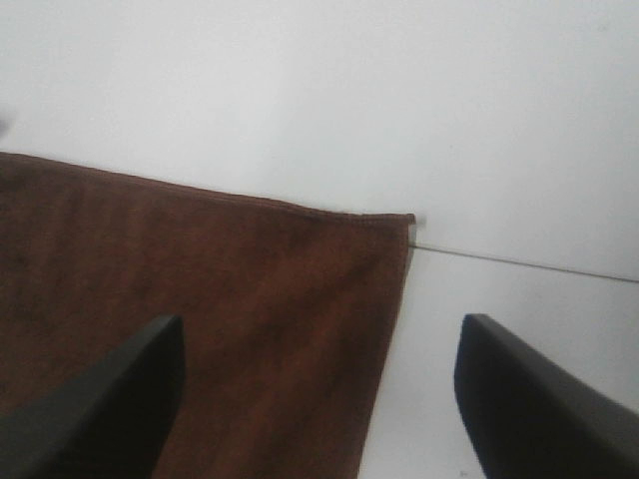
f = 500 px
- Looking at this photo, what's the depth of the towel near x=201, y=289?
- 9 inches
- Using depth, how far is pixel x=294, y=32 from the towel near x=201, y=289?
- 6 inches
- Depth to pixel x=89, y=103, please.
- 11 inches
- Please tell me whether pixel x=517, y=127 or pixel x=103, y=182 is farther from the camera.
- Pixel x=103, y=182
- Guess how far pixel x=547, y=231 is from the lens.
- 8 inches
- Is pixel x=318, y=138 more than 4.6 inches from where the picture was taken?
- Yep
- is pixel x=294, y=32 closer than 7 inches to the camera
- Nope
